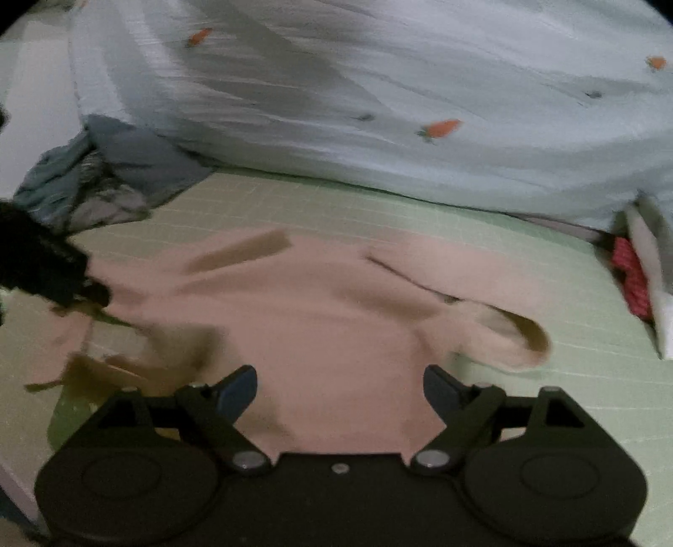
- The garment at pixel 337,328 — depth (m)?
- 0.322 meters
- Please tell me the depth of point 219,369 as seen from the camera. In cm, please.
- 27.1 centimeters
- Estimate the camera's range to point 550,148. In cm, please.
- 41.4 centimeters
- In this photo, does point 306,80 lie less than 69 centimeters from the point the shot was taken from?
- yes
